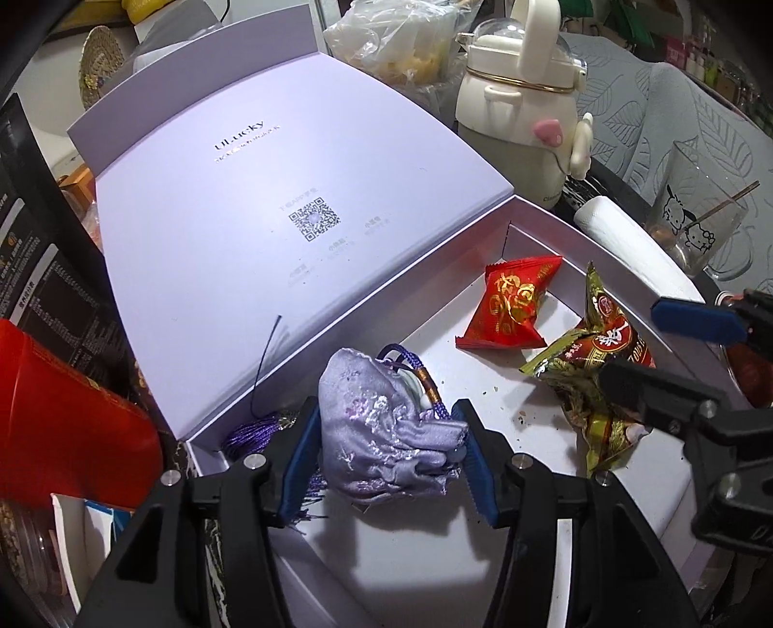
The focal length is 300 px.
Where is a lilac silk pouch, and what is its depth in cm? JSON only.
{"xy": [382, 435], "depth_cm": 8.3}
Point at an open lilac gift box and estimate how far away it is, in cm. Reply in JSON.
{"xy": [425, 570], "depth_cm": 10.8}
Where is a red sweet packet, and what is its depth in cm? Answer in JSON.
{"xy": [512, 305], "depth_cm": 14.0}
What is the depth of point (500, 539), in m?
0.111
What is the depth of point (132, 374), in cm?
16.2
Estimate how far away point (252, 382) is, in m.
0.112
